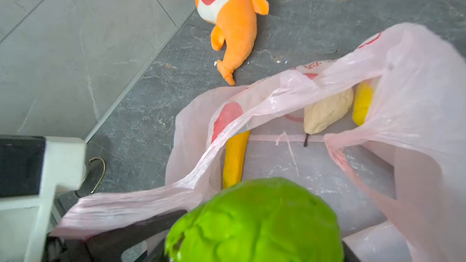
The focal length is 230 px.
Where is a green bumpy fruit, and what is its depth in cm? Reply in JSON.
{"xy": [254, 250], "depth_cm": 6.4}
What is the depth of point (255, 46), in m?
0.451
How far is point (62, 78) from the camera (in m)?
0.485
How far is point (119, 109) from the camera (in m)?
0.501
